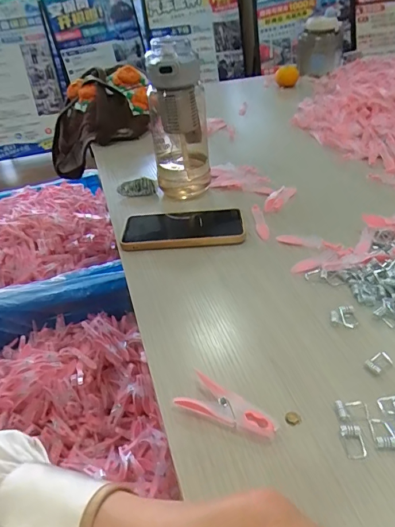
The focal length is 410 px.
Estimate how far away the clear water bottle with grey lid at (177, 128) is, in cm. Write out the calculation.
Endpoints: (171, 36), (185, 199)
Real span ≈ 23.4 cm
Span in pixels = √((185 - 171)² + (199 - 36)²) = 164 px
Depth = focal length × real span / span in pixels = 410 × 23.4 / 164 = 58.5 cm
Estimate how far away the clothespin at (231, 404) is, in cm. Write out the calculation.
Endpoints: (198, 382), (276, 430)
Real span ≈ 7.0 cm
Span in pixels = √((276 - 198)² + (430 - 382)²) = 92 px
Depth = focal length × real span / span in pixels = 410 × 7.0 / 92 = 31.2 cm
